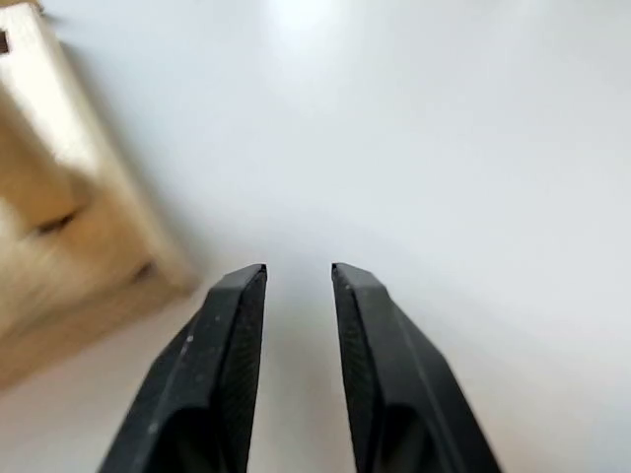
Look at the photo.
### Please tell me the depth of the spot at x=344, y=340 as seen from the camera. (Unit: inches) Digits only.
3.0

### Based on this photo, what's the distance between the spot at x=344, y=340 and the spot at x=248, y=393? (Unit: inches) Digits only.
1.0

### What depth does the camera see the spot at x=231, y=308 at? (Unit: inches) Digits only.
2.7

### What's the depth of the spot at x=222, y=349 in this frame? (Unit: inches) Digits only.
2.4

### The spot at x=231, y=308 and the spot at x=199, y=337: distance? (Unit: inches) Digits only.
0.4

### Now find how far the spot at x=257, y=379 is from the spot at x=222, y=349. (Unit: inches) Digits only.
0.7

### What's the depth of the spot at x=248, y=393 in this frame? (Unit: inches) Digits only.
2.7

